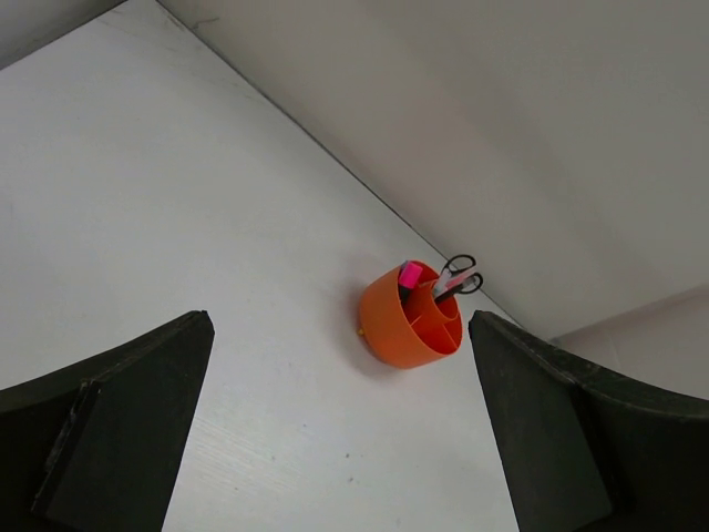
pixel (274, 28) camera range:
0.67 m
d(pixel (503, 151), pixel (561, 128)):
0.10 m
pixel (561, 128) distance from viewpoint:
0.71 m
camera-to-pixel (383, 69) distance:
0.69 m
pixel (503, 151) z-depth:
0.75 m
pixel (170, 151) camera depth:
0.54 m
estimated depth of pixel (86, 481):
0.08 m
